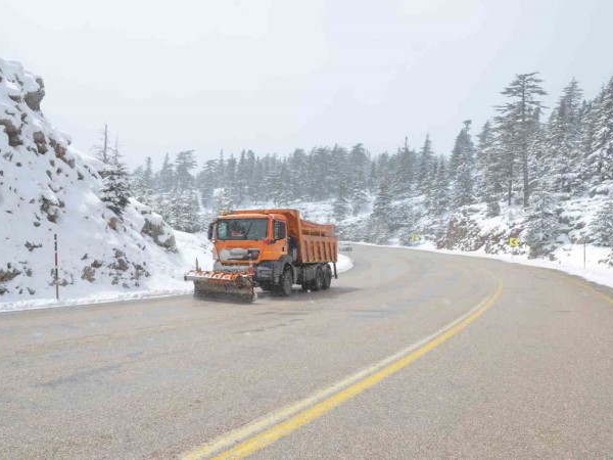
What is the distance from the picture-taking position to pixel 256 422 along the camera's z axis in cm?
380

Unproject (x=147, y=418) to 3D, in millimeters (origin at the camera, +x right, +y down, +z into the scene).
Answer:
(-1286, 1524, 3873)

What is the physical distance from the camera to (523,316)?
10.8 metres

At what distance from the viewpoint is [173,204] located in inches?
2208

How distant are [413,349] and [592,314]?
22.8 ft

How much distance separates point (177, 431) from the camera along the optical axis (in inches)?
141

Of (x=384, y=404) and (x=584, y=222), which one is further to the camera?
(x=584, y=222)

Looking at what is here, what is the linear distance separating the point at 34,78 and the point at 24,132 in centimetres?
472

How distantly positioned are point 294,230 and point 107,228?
7.58 meters

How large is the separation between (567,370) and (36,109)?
2184 cm

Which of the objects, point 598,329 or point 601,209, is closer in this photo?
point 598,329

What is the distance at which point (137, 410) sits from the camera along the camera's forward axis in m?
4.08

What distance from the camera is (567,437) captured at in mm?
3694

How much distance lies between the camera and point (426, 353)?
6.74 meters

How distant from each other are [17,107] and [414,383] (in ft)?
62.2

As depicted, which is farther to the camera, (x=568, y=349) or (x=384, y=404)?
(x=568, y=349)

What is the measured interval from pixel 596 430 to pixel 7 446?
4.40 m

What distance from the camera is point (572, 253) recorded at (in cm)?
4711

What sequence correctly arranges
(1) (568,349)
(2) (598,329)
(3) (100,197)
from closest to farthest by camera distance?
(1) (568,349) → (2) (598,329) → (3) (100,197)

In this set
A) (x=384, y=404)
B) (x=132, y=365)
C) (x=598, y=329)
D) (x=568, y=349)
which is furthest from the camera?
(x=598, y=329)

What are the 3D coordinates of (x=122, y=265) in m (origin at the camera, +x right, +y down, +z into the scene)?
(-6.67, 1.28, 17.30)

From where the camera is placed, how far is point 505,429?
380 centimetres

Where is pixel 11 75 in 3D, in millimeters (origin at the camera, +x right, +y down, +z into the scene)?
(-12258, -6431, 19861)
